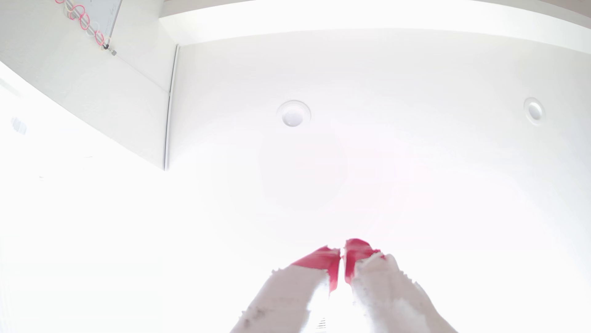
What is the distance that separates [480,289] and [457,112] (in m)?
0.214

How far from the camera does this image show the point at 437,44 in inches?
17.53

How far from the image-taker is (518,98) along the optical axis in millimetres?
420

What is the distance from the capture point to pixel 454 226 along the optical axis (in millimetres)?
402

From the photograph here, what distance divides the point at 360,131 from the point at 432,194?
10.9 centimetres

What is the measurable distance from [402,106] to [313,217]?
0.166 metres

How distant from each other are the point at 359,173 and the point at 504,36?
0.970ft

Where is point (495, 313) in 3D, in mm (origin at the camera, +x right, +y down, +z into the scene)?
(221, 167, 374)

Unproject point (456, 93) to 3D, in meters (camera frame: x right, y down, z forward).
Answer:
(0.180, -0.100, 0.430)

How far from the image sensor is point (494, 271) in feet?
1.264

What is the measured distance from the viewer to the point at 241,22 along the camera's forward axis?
0.451 metres

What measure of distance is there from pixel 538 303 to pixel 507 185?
0.163 m

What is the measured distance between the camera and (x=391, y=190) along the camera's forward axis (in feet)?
1.372

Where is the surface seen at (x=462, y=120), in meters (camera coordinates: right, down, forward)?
(0.183, -0.065, 0.422)

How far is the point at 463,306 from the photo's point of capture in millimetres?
383

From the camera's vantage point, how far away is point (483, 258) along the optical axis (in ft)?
1.280

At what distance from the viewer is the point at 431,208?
0.409 m

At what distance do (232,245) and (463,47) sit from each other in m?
0.385
